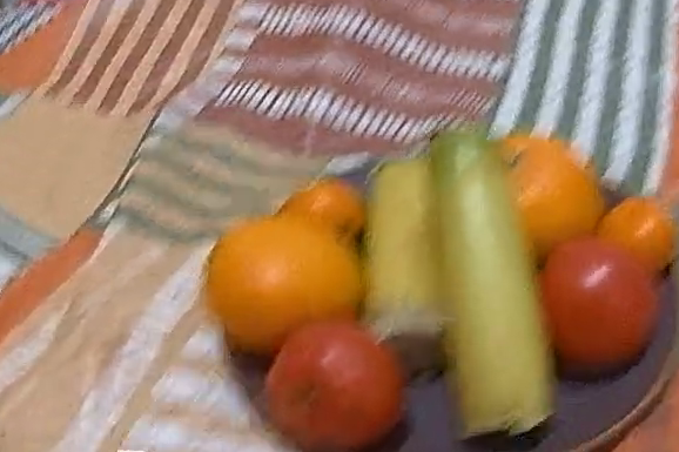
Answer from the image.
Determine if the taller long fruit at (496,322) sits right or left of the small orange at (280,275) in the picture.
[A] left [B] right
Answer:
B
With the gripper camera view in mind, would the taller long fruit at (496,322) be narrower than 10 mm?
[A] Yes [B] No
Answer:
B
